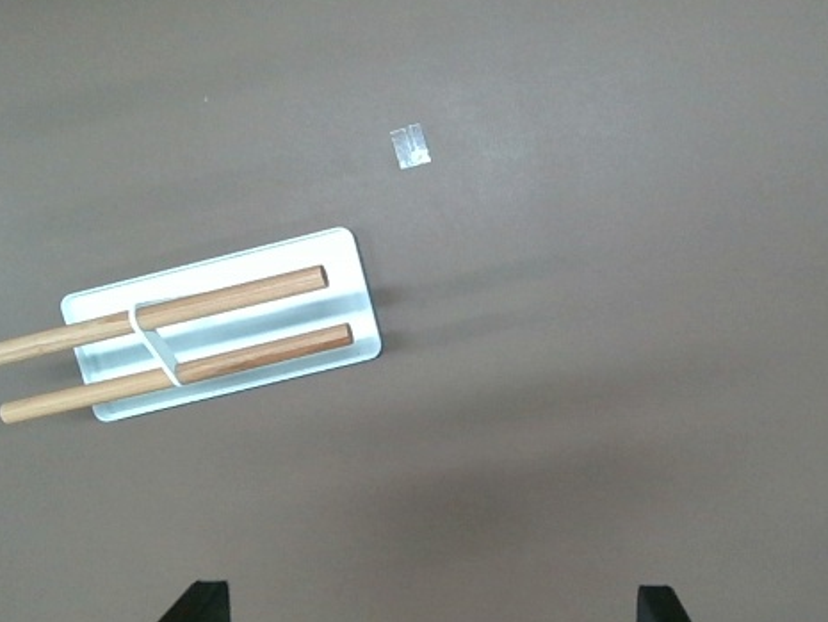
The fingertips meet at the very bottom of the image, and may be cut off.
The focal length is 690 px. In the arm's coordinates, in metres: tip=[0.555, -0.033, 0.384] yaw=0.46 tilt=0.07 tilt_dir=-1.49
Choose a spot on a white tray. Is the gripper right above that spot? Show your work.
White tray: at (349, 286)
Where the gripper would land: (479, 342)
Gap right in the image ≈ -0.101 m
Gap up in the image ≈ 0.047 m
Image right, in the arm's axes = (cos(yaw), sin(yaw)) = (cos(0.46), sin(0.46)) = (0.896, 0.444)
Image up, in the arm's axes = (-sin(yaw), cos(yaw)) = (-0.444, 0.896)
Move = gap right × image right + gap up × image up = -0.101 × (0.896, 0.444) + 0.047 × (-0.444, 0.896) = (-0.111, -0.003) m
Target = tip + move = (0.555, -0.033) + (-0.111, -0.003) = (0.444, -0.036) m
Length of the move = √((-0.111)² + (-0.003)²) = 0.111 m
Lined up (within 0.02 m)? 0.111 ≥ 0.02, so no
